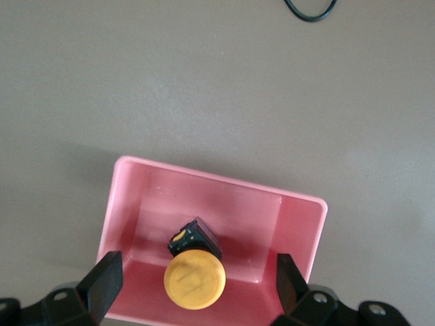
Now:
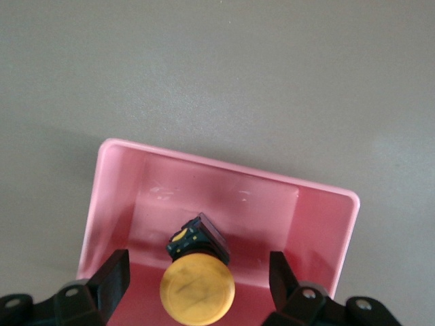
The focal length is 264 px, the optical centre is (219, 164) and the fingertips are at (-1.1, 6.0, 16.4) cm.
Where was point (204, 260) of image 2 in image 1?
[200, 254]
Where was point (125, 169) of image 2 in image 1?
[133, 179]
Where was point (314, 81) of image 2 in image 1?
[295, 104]
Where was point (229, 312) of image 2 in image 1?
[221, 297]
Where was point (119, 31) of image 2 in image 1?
[127, 60]
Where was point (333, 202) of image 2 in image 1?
[307, 208]
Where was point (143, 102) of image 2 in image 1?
[147, 120]
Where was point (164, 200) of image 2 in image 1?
[164, 205]
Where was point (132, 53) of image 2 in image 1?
[138, 79]
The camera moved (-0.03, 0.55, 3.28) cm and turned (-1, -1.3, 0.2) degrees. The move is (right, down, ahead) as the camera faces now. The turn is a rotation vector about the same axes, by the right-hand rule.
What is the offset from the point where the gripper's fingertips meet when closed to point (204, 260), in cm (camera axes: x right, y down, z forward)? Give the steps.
In image 1: (200, 254)
Lens distortion: small, but the parallax is too slight for a reliable depth
Depth ≈ 13.6 cm
Right of the camera = (x - centre x) · depth / focal length = (204 - 219) · 13.6 / 264 = -0.8 cm
Down from the camera = (y - centre y) · depth / focal length = (260 - 164) · 13.6 / 264 = 4.9 cm
Offset = (right, down, depth) - fingertips = (-0.8, 4.9, 13.6) - (-1.1, 6.0, 16.4) = (0.3, -1.1, -2.8) cm
Is that point where the fingertips would close? maybe
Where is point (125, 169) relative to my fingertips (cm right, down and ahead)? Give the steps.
In image 1: (133, 179)
Lens distortion: small
With the camera's turn undone = (133, 179) rotated by (1, 1.3, -0.2) degrees = (140, 175)
Shift in x = 140 - 125 = 15 px
Pixels from centre = 140 - 219 = -79 px
Depth = (focal length · move right - pixels from centre · move ahead) / shift = (264 · (-0.03) - (-79) · 3.28) / 15 = (-7.92 - (-259.12)) / 15 = 251.2 / 15 = 16.7 cm
Right of the camera = (x - centre x) · depth / focal length = (125 - 219) · 16.7 / 264 = -5.9 cm
Down from the camera = (y - centre y) · depth / focal length = (169 - 164) · 16.7 / 264 = 0.3 cm
Offset = (right, down, depth) - fingertips = (-5.9, 0.3, 16.7) - (-1.1, 6.0, 16.4) = (-4.8, -5.7, 0.3) cm
Is that point where the fingertips would close? no
